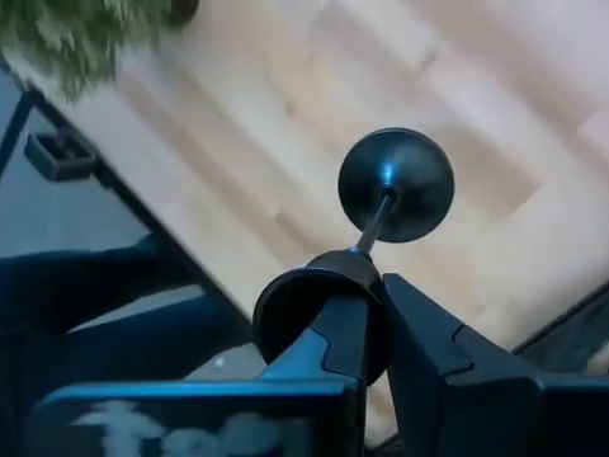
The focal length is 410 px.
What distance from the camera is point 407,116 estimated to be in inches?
12.38

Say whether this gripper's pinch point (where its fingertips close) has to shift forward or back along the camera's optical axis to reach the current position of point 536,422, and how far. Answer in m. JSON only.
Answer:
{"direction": "back", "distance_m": 0.071}

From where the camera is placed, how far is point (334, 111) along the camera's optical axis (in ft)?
1.112

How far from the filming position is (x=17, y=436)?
1.852 feet

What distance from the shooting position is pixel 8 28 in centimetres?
24.4

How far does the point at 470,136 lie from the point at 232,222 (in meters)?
0.228

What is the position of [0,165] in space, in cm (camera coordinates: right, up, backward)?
(-126.9, 26.4, -183.9)

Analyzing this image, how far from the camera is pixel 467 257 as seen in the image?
12.44 inches

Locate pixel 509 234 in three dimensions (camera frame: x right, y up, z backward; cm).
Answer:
(15.5, -0.4, -30.0)

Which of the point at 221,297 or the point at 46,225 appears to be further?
the point at 46,225

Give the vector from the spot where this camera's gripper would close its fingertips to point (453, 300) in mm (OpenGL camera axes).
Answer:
(101, -40, -219)

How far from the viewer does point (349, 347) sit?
0.067m

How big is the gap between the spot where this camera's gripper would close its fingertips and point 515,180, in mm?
233

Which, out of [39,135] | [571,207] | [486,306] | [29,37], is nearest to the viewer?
[29,37]

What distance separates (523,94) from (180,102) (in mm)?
299

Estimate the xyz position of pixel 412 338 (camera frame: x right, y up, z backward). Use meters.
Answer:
(0.019, -0.019, -0.072)

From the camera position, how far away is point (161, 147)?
42.3 centimetres

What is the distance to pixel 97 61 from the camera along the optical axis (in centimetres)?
27.2

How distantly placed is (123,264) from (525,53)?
2.943ft

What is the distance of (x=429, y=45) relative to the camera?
11.71 inches

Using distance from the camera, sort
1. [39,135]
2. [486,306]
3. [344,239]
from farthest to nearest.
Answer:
1. [39,135]
2. [344,239]
3. [486,306]

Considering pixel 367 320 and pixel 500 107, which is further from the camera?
pixel 500 107

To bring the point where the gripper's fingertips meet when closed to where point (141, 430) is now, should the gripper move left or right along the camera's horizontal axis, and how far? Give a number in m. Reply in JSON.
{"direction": "left", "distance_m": 0.034}

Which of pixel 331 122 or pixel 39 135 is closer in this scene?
pixel 331 122

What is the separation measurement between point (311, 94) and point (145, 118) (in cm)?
18.2

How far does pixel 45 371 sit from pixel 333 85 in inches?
23.13

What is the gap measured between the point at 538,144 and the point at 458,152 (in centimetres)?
5.6
